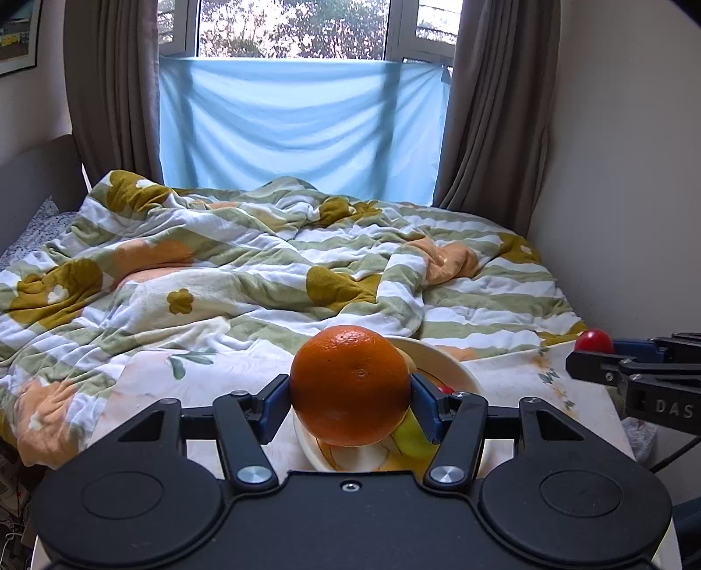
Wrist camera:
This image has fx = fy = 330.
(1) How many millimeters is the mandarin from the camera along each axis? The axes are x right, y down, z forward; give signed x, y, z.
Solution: (-1, 28, 123)
